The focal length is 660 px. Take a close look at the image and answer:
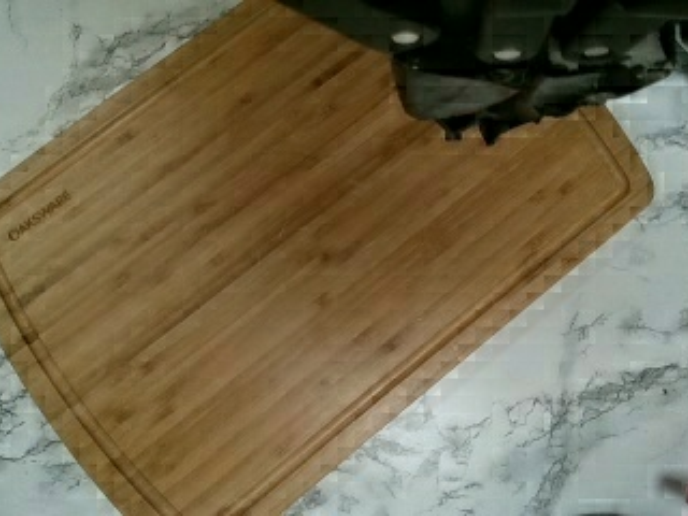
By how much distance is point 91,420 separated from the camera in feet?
1.42

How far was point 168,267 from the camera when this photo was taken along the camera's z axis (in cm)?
44.8

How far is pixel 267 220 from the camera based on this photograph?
45.1cm

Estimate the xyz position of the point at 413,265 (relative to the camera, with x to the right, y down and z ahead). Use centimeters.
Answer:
(4.7, 0.5, 44.1)

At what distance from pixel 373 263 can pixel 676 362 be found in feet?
0.69

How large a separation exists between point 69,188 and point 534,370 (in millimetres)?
338

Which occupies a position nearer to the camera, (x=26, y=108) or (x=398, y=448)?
(x=398, y=448)

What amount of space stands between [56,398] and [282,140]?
0.23 meters

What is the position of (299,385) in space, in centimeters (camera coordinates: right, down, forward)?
(-2.8, 8.3, 43.0)

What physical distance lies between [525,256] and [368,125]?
0.14 m

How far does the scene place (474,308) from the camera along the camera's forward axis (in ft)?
1.43

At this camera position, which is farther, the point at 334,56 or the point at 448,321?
the point at 334,56

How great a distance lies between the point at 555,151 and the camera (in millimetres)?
452

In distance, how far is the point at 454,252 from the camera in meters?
0.44

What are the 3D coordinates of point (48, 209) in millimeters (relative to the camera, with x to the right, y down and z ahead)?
(-202, -33, 460)

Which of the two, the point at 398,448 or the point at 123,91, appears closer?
the point at 398,448

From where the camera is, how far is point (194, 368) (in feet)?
1.43

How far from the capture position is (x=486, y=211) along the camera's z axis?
446 mm

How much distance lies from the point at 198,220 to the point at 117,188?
62mm

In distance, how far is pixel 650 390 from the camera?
43.5 centimetres

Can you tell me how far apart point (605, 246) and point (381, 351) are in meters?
0.17
